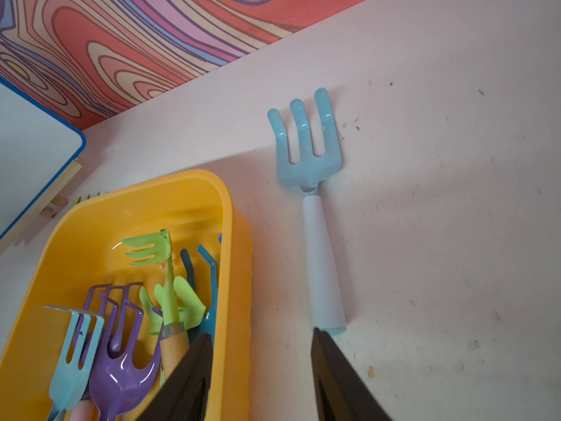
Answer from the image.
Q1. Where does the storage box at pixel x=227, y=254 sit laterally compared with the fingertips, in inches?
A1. 1 in left

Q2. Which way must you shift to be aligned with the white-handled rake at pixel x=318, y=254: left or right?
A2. right

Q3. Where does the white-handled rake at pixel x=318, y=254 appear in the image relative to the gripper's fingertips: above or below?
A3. above

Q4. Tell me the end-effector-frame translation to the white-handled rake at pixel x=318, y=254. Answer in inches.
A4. 2 in right / 1 in down / 4 in forward

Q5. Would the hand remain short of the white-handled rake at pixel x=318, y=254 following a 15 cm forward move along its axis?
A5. no

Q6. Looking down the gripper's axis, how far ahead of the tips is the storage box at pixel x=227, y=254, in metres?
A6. approximately 0.07 m

